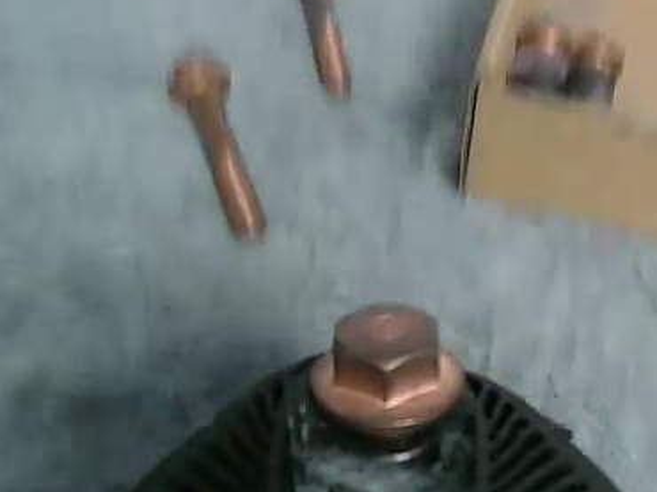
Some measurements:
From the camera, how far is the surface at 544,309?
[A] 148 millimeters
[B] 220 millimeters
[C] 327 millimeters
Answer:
[B] 220 millimeters
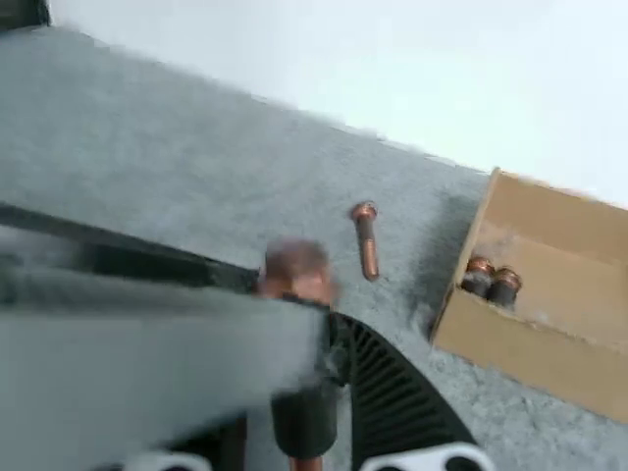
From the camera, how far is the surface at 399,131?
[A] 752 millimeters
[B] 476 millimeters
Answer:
[B] 476 millimeters
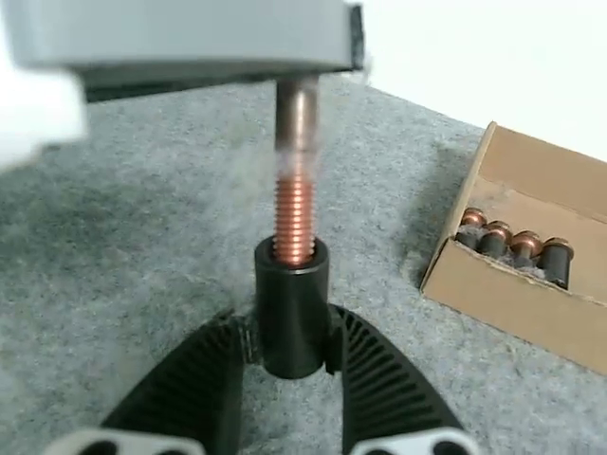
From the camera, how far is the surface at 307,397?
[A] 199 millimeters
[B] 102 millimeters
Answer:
[A] 199 millimeters
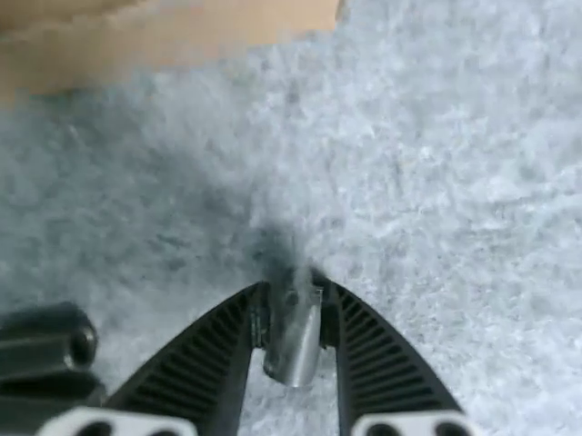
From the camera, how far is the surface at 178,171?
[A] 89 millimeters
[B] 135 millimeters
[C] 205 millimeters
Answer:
[B] 135 millimeters
